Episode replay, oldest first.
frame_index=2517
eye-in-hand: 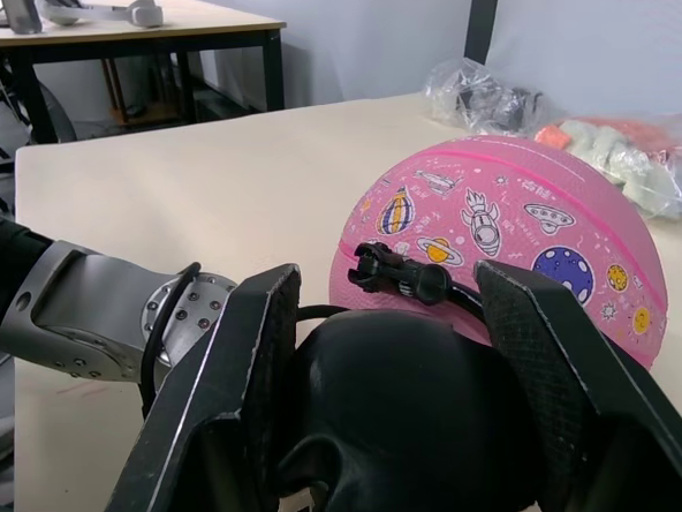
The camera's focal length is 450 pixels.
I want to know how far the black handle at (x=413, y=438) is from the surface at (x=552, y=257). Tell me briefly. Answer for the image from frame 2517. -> Looks like 15.0 centimeters.
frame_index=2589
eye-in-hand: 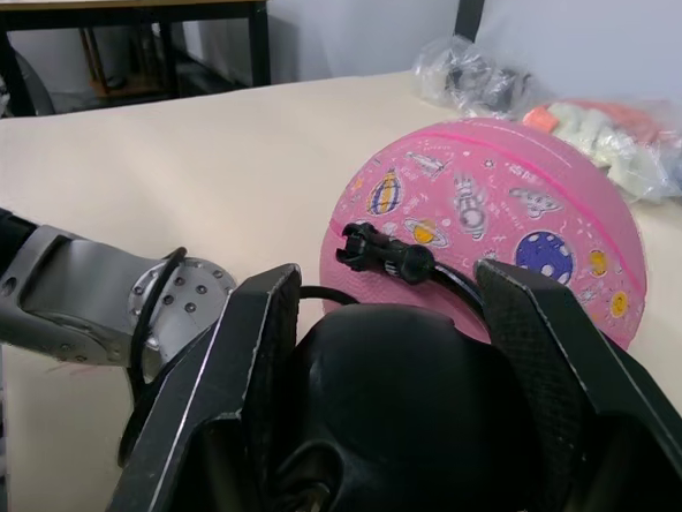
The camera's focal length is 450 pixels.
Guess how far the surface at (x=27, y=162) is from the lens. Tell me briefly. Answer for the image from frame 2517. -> About 60.6 centimeters.
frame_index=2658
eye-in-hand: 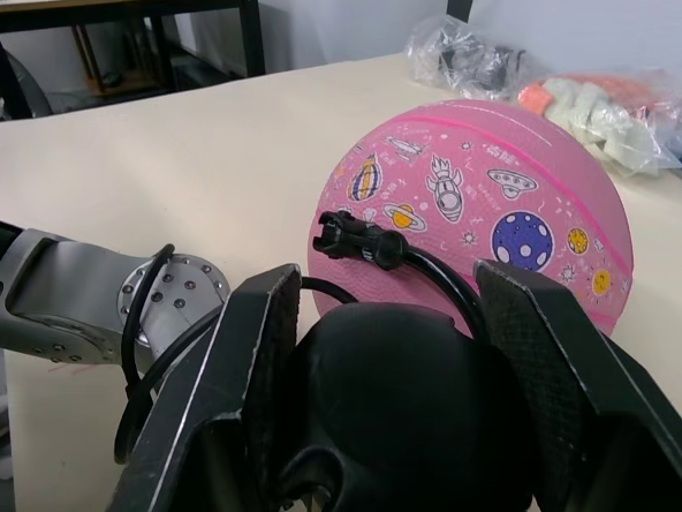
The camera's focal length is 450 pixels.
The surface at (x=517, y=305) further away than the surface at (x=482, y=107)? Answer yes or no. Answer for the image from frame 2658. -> No.
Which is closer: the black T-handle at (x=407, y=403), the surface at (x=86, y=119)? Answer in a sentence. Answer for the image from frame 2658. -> The closer one is the black T-handle at (x=407, y=403).
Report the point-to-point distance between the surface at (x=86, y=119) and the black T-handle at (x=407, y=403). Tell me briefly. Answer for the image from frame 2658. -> roughly 73.2 centimeters
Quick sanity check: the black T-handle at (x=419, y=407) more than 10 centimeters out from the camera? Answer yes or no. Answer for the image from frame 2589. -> No.
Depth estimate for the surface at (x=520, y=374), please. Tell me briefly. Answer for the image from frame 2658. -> Approximately 7.5 centimeters.
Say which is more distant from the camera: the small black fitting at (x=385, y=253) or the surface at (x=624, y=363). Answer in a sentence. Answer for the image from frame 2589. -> The small black fitting at (x=385, y=253) is more distant.
